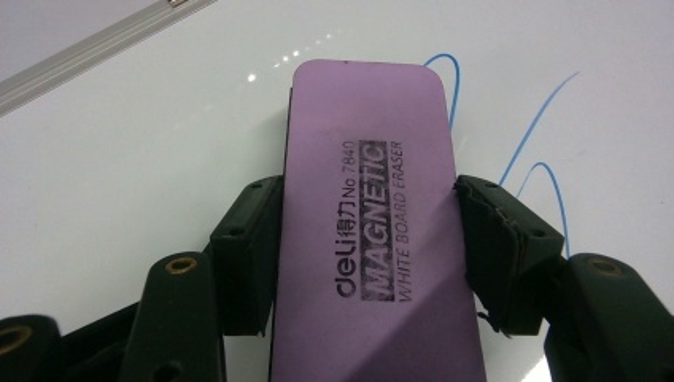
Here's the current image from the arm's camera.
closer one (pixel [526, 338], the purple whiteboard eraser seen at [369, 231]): the purple whiteboard eraser seen at [369, 231]
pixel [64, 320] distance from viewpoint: 0.115 meters
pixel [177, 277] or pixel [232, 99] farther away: pixel [232, 99]
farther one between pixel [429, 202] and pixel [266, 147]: pixel [266, 147]
